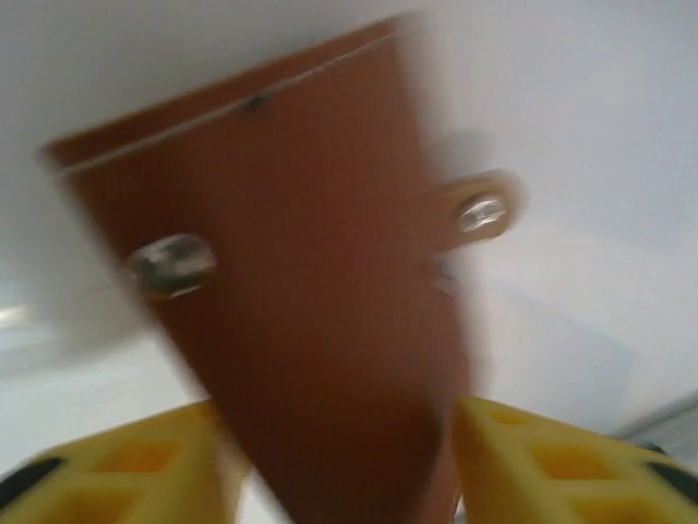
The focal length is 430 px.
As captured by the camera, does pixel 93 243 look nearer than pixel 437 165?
Yes

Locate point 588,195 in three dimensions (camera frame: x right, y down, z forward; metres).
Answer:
(0.101, -0.028, 0.178)

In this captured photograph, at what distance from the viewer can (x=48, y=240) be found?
9.3 cm

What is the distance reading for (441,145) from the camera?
13.3 cm

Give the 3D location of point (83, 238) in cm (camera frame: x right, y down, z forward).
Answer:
(-6.0, -0.5, 9.6)

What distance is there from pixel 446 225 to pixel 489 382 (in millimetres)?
89

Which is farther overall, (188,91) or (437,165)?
(437,165)

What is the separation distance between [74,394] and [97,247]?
0.130 feet

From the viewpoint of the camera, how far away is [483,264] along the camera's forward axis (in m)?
0.162

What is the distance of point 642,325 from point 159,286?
0.267 meters

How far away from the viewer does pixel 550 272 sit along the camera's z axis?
0.184 metres

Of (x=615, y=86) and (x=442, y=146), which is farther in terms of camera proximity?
(x=615, y=86)

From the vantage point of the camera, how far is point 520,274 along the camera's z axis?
0.174 m

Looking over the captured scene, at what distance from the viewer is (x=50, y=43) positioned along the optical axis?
0.082 metres

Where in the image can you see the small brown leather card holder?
(316, 328)

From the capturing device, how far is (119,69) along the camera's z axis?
8.8 centimetres

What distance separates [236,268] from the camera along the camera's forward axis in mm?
76

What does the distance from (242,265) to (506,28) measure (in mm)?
112
